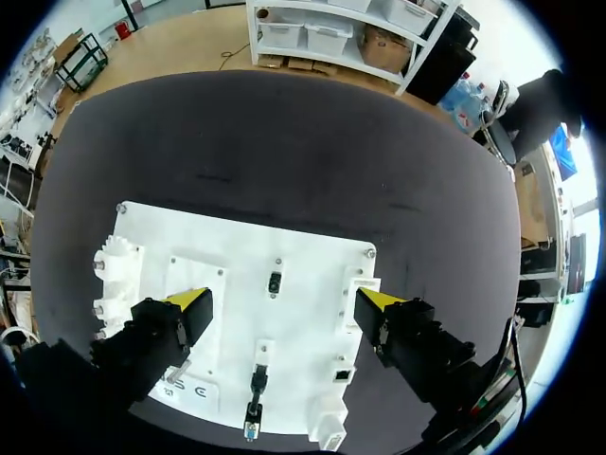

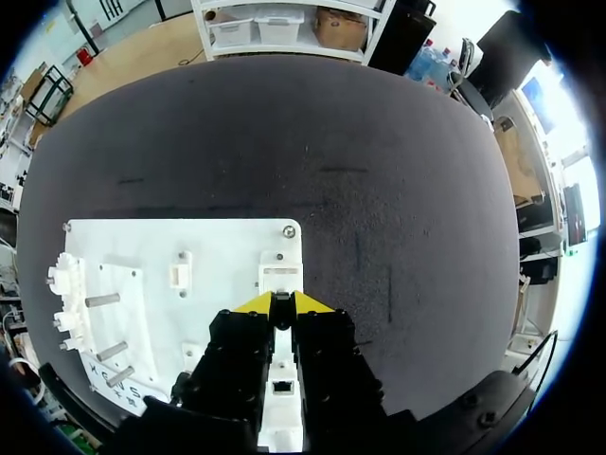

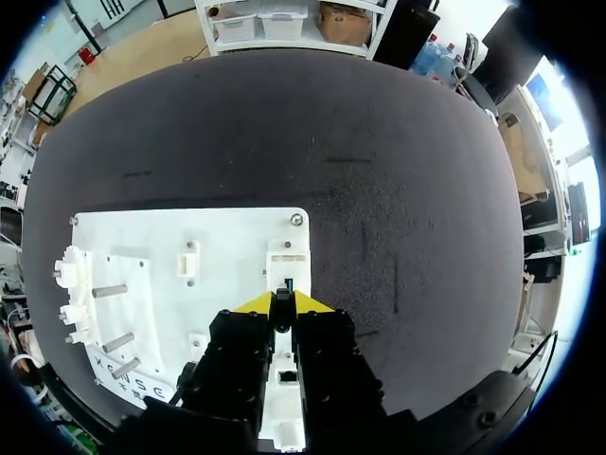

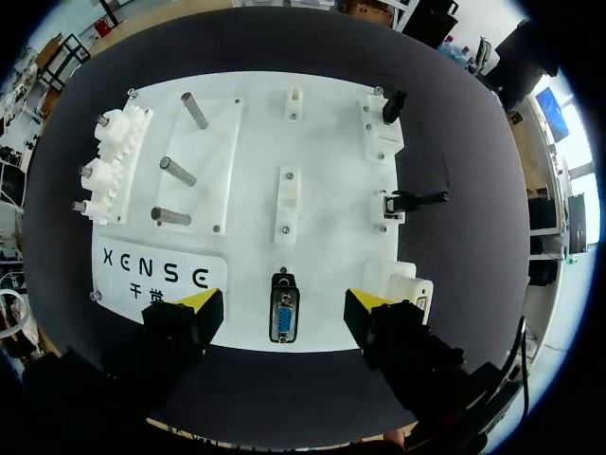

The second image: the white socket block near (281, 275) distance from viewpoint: 0.127 metres
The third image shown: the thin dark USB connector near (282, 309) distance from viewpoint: 0.104 metres
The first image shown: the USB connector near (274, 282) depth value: 0.159 metres
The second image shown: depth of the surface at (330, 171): 0.172 metres
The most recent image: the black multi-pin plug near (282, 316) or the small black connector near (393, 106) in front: the black multi-pin plug
